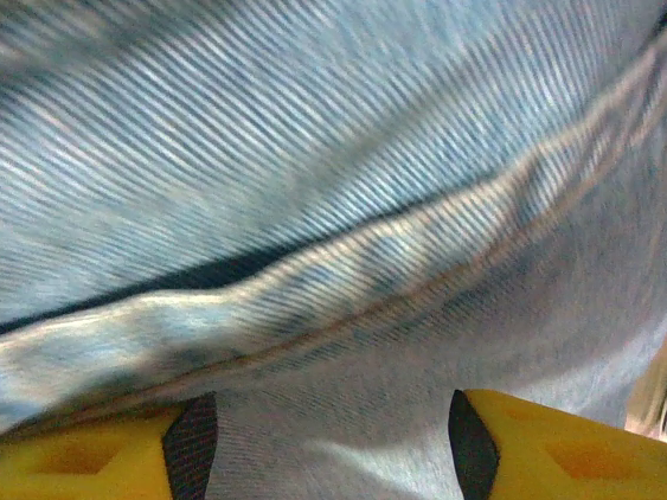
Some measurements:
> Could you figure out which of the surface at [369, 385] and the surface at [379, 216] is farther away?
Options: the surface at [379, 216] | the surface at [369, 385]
the surface at [369, 385]
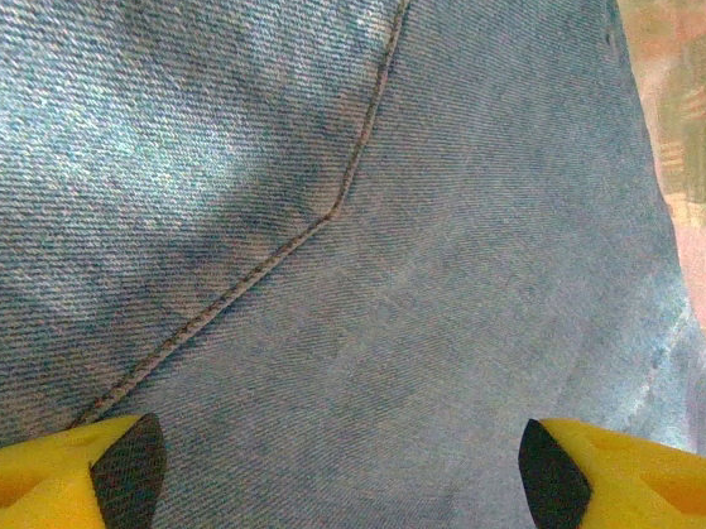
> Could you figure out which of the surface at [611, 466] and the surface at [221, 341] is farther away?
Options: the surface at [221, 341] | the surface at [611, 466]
the surface at [221, 341]
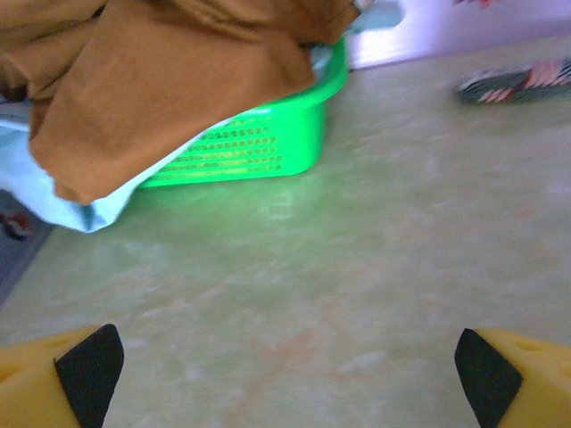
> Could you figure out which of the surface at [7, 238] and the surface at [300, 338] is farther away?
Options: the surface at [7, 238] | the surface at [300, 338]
the surface at [7, 238]
